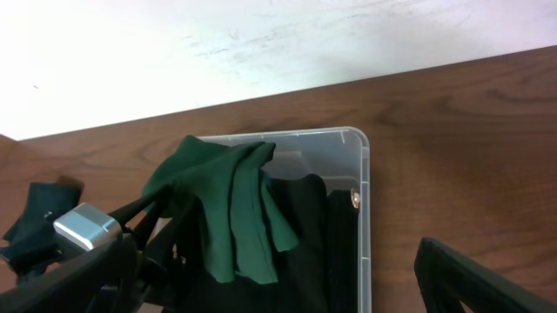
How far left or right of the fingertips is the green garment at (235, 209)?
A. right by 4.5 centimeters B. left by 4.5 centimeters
B
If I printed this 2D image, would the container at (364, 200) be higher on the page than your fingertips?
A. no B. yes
B
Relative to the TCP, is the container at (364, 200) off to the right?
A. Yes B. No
A
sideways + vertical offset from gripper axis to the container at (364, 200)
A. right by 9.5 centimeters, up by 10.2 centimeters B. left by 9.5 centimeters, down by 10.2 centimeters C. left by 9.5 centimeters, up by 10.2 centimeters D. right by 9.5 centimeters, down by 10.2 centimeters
D
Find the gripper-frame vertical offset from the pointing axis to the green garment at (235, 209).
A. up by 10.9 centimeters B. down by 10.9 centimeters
B
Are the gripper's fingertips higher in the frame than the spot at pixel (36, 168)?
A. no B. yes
A
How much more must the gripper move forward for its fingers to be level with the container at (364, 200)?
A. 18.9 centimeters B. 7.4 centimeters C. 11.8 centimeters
A
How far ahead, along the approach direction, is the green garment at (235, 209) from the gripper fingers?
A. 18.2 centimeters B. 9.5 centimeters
A
